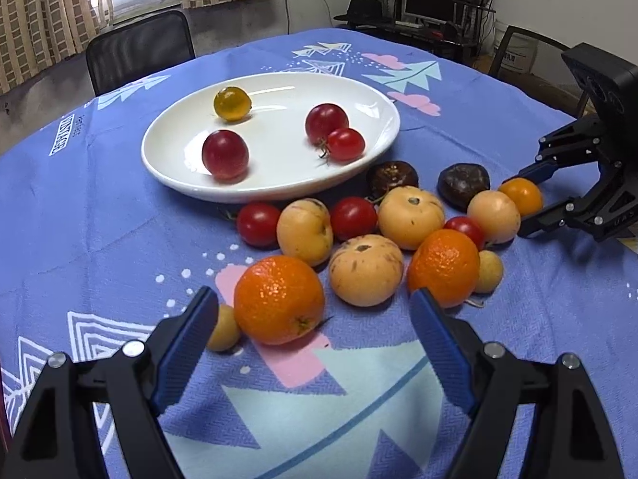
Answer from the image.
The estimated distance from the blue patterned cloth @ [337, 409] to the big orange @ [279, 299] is 0.063 m.
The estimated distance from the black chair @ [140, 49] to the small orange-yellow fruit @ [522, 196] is 1.213 m.
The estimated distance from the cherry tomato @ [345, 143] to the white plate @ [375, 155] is 0.035 m.
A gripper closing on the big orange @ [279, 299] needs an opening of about 0.045 m.
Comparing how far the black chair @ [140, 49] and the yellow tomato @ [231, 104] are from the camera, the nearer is the yellow tomato.
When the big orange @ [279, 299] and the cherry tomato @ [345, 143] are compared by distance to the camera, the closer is the big orange.
